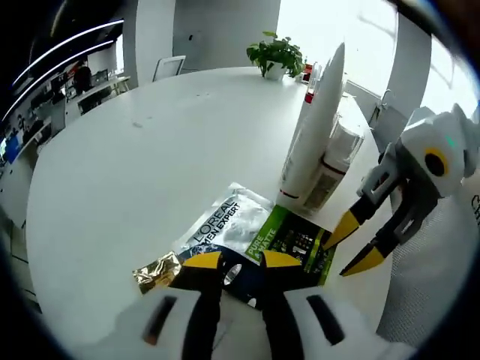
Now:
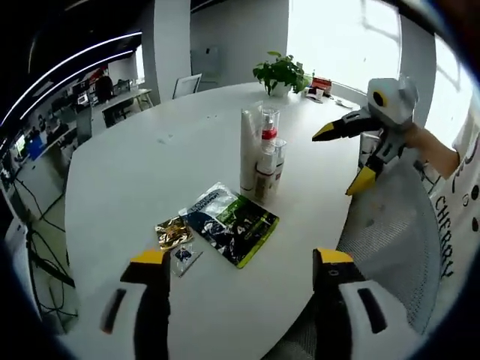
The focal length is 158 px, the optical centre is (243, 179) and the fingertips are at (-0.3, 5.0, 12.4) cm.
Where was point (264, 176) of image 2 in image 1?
[336, 175]
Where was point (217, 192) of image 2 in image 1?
[236, 202]
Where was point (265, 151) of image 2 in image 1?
[347, 131]
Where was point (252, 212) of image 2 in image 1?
[300, 233]
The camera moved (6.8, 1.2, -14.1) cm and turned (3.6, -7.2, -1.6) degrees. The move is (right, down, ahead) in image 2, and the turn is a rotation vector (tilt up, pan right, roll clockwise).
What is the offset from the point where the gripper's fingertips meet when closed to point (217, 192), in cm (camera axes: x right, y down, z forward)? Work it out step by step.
Match in image 1: (236, 202)
Lens distortion: small
Corrected for the turn = (236, 202) rotated by (-3.6, 7.2, 1.6) degrees = (255, 212)
Parallax in x = 255 - 217 = 38 px
Pixels from centre = 255 - 243 = 12 px
Depth = (focal length * move right - pixels from centre * move ahead) / parallax = (158 * 6.8 - 12 * (-14.1)) / 38 = (1074.4 - (-169.2)) / 38 = 1243.6 / 38 = 32.7 cm
Right of the camera = (x - centre x) * depth / focal length = (217 - 243) * 32.7 / 158 = -5.4 cm
Down from the camera = (y - centre y) * depth / focal length = (192 - 179) * 32.7 / 158 = 2.7 cm
From the fingertips = (right, down, depth) - fingertips = (-5.4, 2.7, 32.7) - (-0.3, 5.0, 12.4) = (-5.1, -2.3, 20.3) cm
Would closing now pinch that exact spot? no
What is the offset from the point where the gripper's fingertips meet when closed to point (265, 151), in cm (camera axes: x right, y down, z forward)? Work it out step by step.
Match in image 1: (347, 131)
Lens distortion: too large to triangulate
Depth by eye ~ 24.0 cm
Right of the camera ~ 3.5 cm
Down from the camera ~ -4.3 cm
From the fingertips = (right, down, depth) - fingertips = (3.5, -4.3, 24.0) - (-0.3, 5.0, 12.4) = (3.8, -9.3, 11.6) cm
Would closing now pinch that exact spot? no
